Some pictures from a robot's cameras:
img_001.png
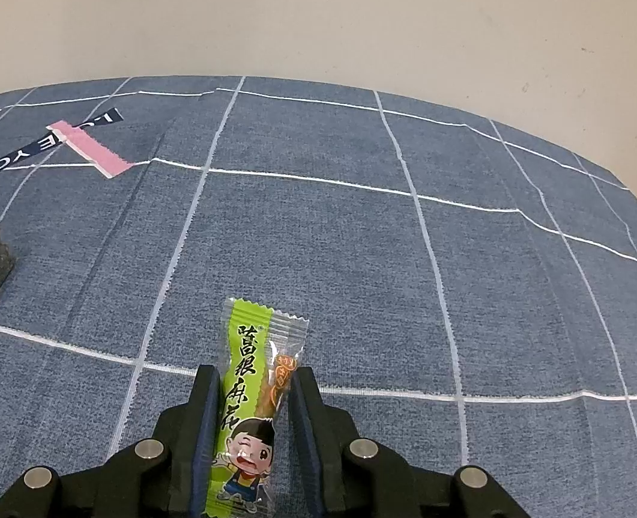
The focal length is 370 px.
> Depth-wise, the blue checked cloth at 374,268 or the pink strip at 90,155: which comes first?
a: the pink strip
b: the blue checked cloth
b
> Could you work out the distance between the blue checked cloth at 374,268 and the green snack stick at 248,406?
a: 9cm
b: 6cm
a
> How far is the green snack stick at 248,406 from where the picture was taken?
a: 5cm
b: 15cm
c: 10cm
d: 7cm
c
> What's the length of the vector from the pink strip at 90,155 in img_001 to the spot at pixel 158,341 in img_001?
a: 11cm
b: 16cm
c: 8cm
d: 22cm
b
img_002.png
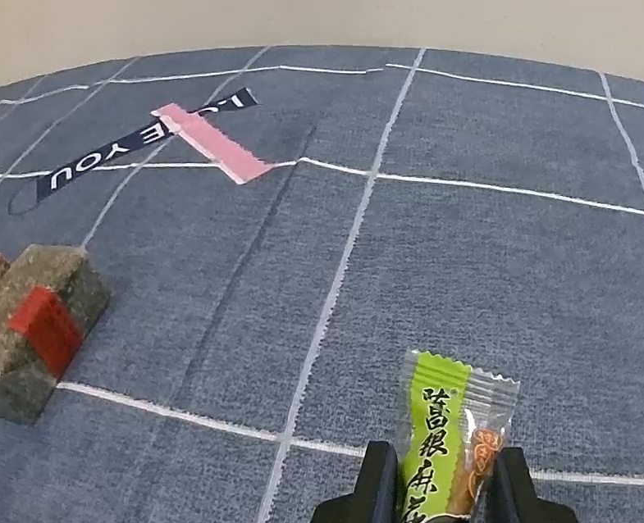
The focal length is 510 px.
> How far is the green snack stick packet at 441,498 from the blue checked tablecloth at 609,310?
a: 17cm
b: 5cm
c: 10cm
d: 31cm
c
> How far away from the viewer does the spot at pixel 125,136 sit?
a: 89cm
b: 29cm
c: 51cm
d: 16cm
b
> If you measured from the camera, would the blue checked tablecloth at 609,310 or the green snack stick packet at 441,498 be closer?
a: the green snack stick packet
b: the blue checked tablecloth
a
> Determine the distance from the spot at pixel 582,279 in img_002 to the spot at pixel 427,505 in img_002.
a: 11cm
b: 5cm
a
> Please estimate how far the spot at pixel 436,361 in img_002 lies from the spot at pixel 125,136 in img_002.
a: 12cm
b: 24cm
b
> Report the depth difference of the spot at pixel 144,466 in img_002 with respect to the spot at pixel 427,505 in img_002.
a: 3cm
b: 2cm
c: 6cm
a
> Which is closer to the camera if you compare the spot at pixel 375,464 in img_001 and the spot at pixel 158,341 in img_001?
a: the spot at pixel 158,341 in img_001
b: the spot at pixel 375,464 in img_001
b
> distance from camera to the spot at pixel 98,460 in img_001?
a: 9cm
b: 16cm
a
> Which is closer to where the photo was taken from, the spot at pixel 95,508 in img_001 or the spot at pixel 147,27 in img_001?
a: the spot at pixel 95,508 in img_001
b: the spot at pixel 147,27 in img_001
a
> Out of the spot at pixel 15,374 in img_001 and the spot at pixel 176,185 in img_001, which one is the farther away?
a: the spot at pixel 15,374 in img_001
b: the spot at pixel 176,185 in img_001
b
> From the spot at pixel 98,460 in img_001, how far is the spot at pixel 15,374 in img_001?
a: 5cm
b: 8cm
a
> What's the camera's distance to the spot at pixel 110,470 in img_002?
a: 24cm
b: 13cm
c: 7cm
b
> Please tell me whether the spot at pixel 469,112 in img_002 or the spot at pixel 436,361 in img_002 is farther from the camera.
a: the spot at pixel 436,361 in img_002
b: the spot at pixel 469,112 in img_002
b
